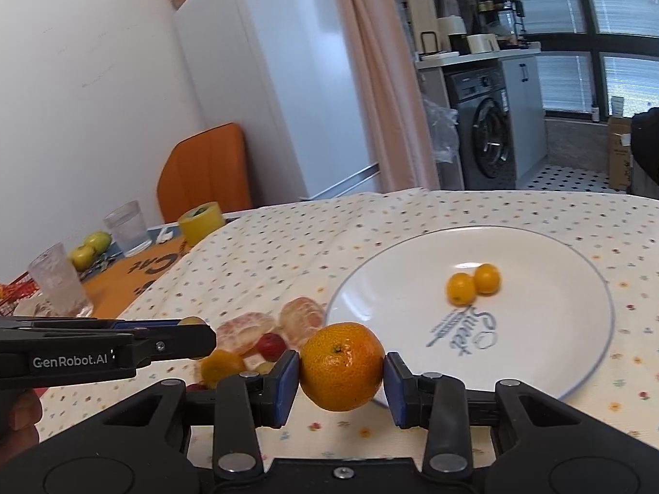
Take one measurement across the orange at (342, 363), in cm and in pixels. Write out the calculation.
Real size ≈ 3.6 cm
Edge pixels: (342, 323), (342, 411)
Size in the image = 411 − 323 = 88 px
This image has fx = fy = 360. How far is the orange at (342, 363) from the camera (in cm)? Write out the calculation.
Depth = focal length × real size / size in the image = 360 × 3.6 / 88 = 14.7 cm
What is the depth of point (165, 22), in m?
1.06
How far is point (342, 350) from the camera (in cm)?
13.7
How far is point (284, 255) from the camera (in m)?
0.46
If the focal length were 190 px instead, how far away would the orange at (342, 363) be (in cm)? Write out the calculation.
Depth = focal length × real size / size in the image = 190 × 3.6 / 88 = 7.8 cm
